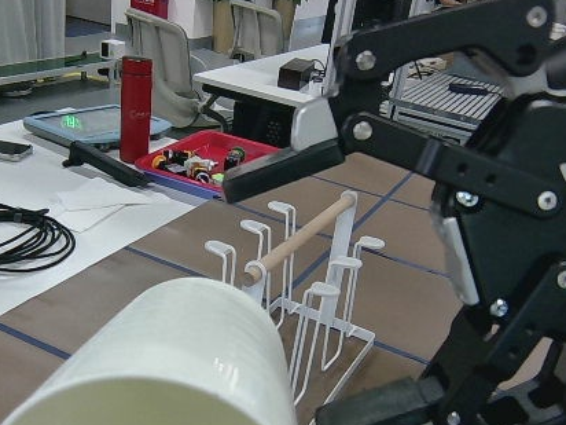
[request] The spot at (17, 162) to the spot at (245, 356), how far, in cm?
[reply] 126.8cm
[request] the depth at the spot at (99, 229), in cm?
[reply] 109.3cm
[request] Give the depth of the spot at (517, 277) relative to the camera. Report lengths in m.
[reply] 0.193m
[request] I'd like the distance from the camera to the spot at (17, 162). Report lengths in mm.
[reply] 1302mm
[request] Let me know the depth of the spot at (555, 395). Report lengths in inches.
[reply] 8.2in
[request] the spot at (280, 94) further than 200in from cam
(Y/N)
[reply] N
